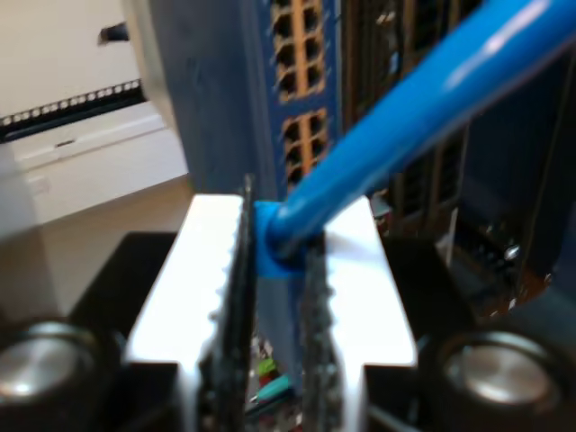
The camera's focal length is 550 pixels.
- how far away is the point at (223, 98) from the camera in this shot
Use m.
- 0.344 meters.
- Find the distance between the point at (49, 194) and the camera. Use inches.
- The camera is 115.8 inches from the point at (49, 194).
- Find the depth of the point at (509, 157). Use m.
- About 0.469 meters.
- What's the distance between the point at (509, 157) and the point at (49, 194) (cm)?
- About 288.6 centimeters.
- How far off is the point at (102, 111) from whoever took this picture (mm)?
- The point at (102, 111) sits about 1001 millimeters away.
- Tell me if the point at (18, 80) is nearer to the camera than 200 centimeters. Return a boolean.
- false
